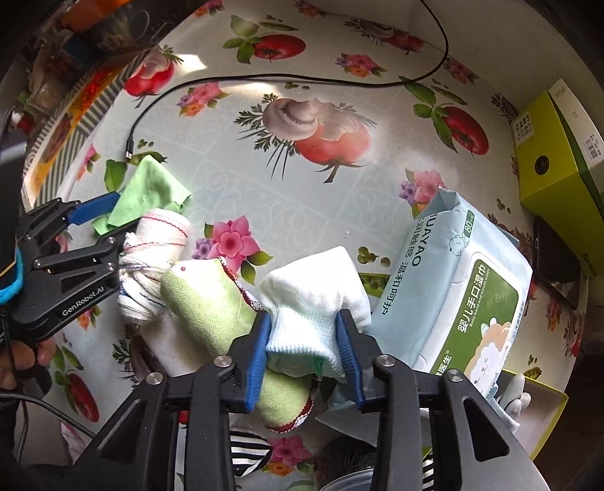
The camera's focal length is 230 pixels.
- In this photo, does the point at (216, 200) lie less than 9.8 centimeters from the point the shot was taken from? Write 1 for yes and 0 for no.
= 0
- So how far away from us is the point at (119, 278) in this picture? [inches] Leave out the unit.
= 4.8
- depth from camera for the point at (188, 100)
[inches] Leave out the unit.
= 7.5
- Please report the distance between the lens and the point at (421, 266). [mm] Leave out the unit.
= 121
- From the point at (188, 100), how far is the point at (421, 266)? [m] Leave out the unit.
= 0.270
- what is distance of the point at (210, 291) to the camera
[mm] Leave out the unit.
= 114
